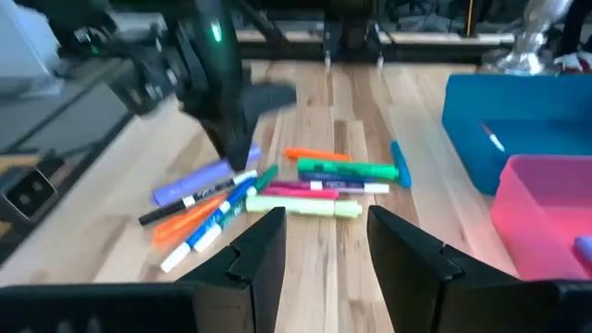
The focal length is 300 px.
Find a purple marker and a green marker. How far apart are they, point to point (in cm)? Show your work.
Purple marker: at (216, 170), depth ≈ 36.6 cm
Green marker: at (371, 170), depth ≈ 36.0 cm
Offset in the image plane ≈ 18.7 cm
Depth offset = 36.6 - 36.0 = 0.6 cm
Total distance = √(offset in the image plane² + depth offset²) = √(18.7² + 0.6²) = 18.7 cm
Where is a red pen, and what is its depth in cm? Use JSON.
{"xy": [272, 191], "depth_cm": 34.5}
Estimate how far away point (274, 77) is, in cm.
58.0
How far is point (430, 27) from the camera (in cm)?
311.1
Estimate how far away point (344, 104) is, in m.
0.498
